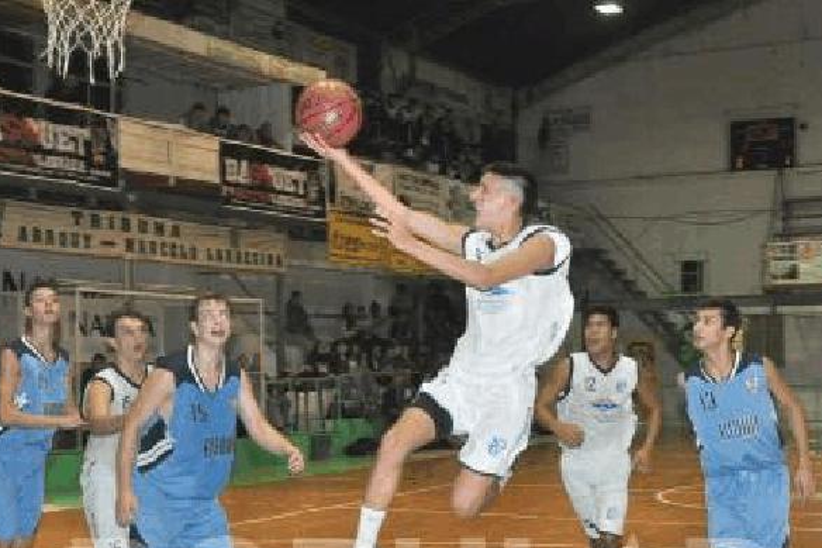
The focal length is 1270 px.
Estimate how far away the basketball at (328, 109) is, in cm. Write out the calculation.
Edge pixels: (330, 78), (330, 146)
Real size ~ 30.0 cm
Apparent size = 146 - 78 = 68 px
Depth = focal length * real size / apparent size = 1270 * 30.0 / 68 = 560.3 cm
